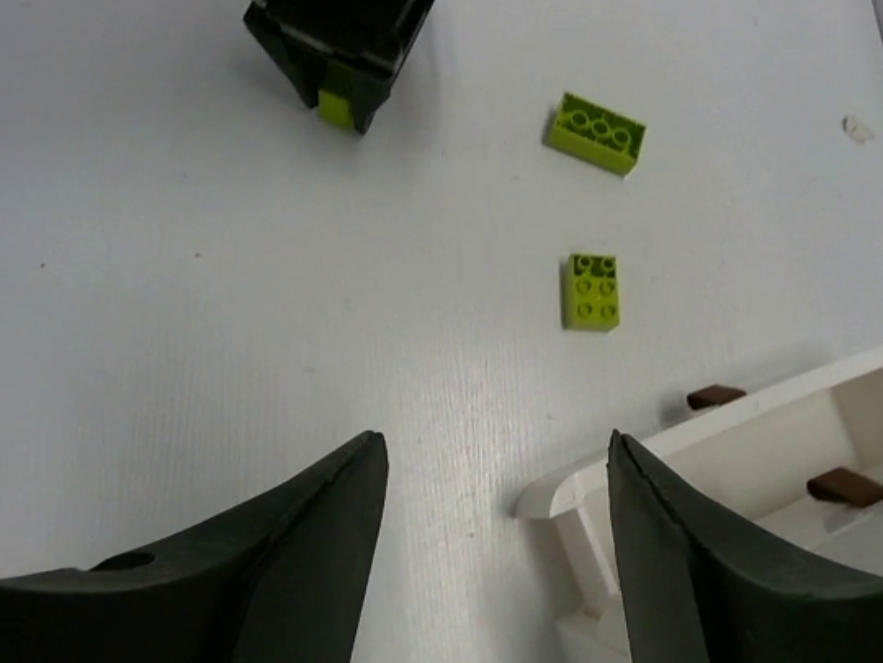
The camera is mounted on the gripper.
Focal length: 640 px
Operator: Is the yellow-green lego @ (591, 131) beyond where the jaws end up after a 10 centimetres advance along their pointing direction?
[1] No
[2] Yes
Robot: 2
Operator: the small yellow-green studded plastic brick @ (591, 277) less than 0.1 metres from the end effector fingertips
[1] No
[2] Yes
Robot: 1
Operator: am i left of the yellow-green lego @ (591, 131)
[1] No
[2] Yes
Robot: 2
